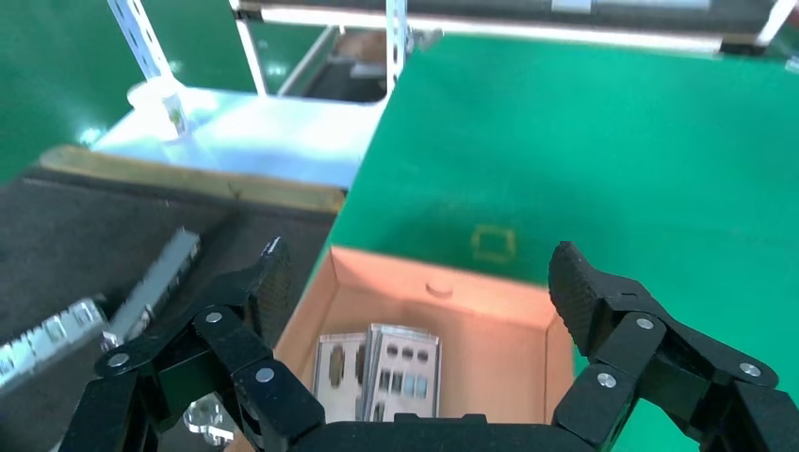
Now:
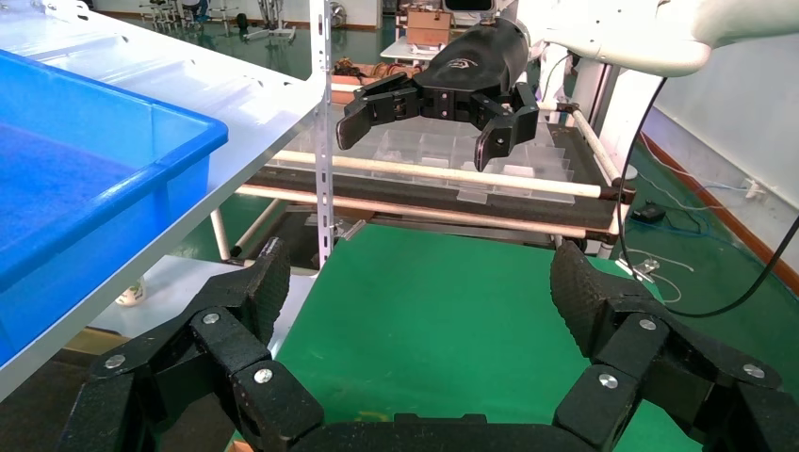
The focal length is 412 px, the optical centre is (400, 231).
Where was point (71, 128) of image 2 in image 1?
out of view
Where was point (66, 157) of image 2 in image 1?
out of view
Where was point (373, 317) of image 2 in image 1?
[473, 127]
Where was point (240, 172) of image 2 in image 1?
out of view
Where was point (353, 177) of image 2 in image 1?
out of view
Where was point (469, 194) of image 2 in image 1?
[567, 2]
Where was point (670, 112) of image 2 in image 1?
out of view
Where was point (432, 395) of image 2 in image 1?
[568, 209]
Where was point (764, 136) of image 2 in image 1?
out of view
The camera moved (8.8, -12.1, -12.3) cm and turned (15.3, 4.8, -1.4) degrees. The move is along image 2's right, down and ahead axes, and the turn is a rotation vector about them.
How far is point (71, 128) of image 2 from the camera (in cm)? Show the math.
Same point in image 1: out of view, so can't triangulate
Estimated depth ≈ 37.0 cm
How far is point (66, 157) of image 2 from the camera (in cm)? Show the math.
Same point in image 1: out of view, so can't triangulate
Estimated depth ≈ 36.5 cm
